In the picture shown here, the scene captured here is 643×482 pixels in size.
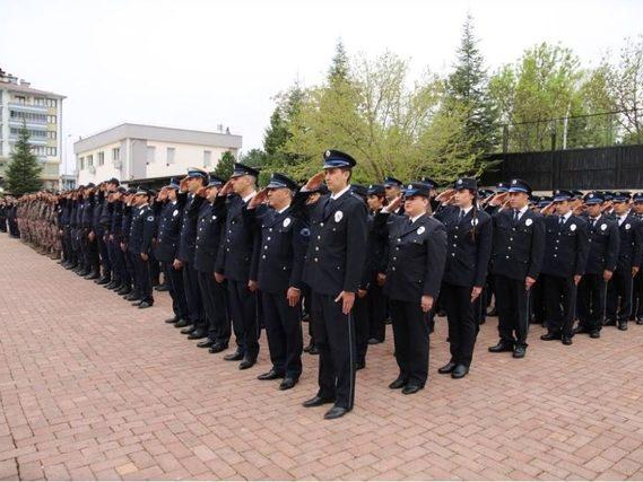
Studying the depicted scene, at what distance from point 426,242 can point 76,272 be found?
10.8m

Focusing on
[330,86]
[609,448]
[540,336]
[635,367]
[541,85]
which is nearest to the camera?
[609,448]

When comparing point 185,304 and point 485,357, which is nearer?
point 485,357

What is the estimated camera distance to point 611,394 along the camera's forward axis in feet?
16.7

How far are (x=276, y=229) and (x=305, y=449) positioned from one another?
89.0 inches

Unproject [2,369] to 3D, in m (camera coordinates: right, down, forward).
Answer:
(-3.39, 1.37, 5.69)

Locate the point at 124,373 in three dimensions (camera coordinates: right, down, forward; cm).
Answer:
(-205, 138, 557)

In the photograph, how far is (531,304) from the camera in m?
8.44

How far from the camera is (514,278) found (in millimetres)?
6464

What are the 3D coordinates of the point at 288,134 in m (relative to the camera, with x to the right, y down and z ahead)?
(-2.03, -6.59, 33.10)

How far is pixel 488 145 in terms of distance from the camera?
24.4 m

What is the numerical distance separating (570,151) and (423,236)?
15935 mm

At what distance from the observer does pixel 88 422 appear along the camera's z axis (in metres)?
4.31

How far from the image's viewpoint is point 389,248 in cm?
557

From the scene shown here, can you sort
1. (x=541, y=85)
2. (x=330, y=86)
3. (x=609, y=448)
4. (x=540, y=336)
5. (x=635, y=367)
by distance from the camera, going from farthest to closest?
1. (x=541, y=85)
2. (x=330, y=86)
3. (x=540, y=336)
4. (x=635, y=367)
5. (x=609, y=448)

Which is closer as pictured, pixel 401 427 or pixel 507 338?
pixel 401 427

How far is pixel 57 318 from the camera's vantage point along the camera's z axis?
320 inches

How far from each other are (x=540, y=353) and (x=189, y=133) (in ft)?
156

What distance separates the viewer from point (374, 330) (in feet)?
23.4

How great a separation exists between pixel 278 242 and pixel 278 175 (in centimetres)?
68

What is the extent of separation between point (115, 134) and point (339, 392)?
49.4m

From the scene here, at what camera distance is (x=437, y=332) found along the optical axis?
7729mm
